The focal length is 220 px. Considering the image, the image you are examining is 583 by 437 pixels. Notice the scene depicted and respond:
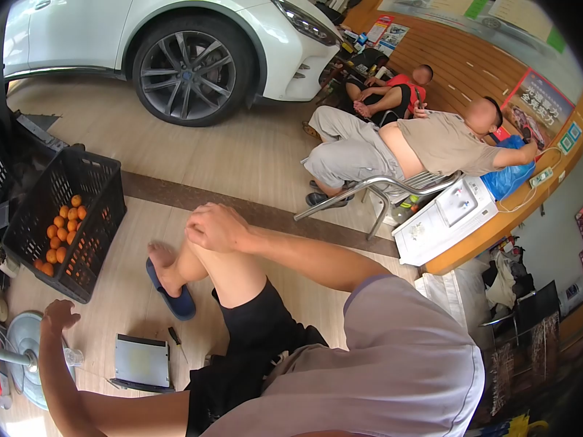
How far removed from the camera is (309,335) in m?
0.525

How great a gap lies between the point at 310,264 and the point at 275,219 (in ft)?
2.544

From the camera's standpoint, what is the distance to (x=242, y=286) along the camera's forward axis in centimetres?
42.9

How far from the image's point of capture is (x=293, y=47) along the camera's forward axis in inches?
35.29

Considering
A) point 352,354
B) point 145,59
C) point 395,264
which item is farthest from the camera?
point 395,264

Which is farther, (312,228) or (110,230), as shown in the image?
(312,228)

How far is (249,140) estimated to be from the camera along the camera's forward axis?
140.4cm

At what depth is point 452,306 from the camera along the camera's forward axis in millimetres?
1216

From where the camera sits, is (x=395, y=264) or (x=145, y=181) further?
(x=395, y=264)

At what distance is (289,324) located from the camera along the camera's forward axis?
49.4 cm

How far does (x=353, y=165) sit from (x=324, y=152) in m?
0.135

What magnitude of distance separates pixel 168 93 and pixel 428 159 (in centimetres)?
149.3

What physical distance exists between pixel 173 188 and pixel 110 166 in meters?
0.377

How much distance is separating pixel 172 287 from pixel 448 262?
1.663 meters

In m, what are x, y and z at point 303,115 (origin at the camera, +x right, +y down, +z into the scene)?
(0.126, -0.951, 1.914)

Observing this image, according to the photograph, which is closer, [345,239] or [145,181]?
[145,181]

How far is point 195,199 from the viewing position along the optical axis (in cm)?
98.3

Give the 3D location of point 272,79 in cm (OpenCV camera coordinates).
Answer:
(-8.8, -76.0, 104.8)

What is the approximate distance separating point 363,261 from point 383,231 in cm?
125.1

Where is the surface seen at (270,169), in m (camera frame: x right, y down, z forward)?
(-0.126, -0.299, 1.341)

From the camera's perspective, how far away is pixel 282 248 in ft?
1.277

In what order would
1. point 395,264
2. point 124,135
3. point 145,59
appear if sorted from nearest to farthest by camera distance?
point 145,59 < point 124,135 < point 395,264

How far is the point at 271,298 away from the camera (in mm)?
454
